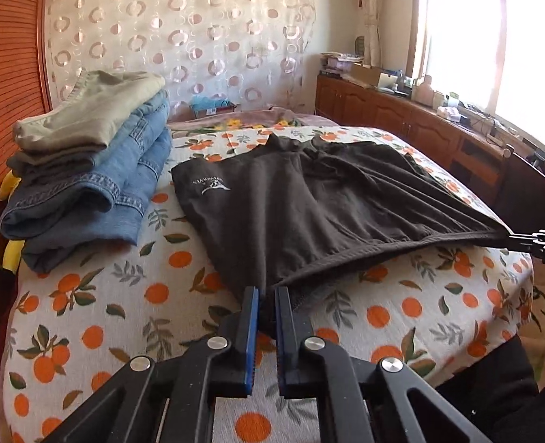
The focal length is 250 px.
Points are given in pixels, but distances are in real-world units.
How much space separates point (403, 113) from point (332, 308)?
1.664 metres

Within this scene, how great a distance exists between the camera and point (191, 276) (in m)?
0.194

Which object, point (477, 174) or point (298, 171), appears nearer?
point (298, 171)

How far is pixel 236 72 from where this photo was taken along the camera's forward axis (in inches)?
70.89

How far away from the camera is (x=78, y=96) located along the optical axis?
0.224 meters

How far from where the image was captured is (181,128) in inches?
46.98

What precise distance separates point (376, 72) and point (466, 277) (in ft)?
6.088

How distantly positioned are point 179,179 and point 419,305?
0.283m

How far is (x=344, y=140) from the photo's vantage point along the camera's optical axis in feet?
1.504

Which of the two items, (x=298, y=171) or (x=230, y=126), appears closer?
(x=298, y=171)

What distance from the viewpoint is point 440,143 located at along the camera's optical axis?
1.209 meters

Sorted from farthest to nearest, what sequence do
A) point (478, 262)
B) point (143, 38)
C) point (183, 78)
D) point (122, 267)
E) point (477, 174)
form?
point (183, 78) → point (143, 38) → point (477, 174) → point (478, 262) → point (122, 267)

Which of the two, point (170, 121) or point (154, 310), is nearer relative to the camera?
point (154, 310)

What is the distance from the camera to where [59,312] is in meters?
0.146

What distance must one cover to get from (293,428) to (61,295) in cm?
21.6

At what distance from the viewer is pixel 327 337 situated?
0.160 meters

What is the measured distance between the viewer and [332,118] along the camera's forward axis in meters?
2.062

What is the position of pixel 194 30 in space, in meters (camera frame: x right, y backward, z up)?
(-0.578, -1.441, 1.472)

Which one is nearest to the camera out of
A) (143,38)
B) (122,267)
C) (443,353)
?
(443,353)

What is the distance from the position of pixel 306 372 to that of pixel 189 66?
2.114 metres

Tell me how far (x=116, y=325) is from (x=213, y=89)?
2069 mm

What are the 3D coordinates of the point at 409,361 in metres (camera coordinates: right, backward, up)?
(0.100, -0.141, -0.099)

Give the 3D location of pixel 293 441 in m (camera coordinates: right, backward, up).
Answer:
(0.013, -0.102, -0.125)
